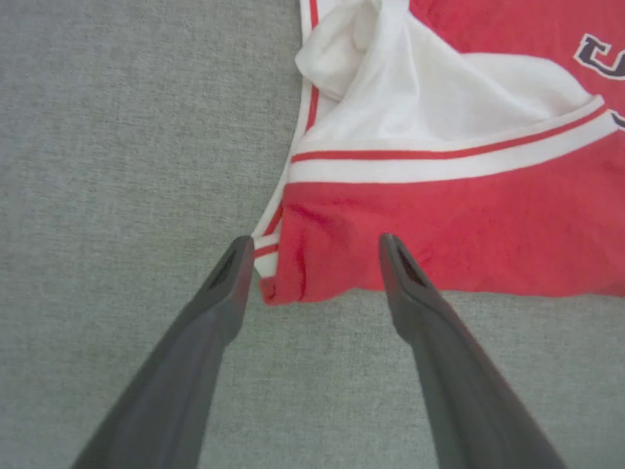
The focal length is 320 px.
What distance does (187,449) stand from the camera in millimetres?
60

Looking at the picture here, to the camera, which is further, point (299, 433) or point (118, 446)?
point (299, 433)

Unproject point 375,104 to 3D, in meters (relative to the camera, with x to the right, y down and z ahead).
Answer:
(0.026, -0.053, 0.129)

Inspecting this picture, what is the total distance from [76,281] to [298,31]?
15.1cm

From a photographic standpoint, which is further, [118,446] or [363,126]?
[363,126]

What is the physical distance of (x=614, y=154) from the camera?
0.155m

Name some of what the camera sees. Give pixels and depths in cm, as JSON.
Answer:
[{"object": "jersey", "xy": [474, 228], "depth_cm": 15.0}]

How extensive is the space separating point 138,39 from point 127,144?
50 millimetres

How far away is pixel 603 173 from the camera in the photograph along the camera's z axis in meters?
0.156

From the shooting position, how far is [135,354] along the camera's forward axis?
0.444ft

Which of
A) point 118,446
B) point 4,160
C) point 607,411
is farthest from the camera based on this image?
point 607,411

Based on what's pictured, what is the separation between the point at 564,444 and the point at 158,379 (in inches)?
8.33

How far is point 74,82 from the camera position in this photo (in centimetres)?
13.3

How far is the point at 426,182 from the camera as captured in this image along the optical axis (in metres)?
0.136

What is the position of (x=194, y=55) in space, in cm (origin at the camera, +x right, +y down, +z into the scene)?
(-5.4, -8.2, 14.0)

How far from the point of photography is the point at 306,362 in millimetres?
145

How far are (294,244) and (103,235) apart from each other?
0.270ft

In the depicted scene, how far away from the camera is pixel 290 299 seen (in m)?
0.138
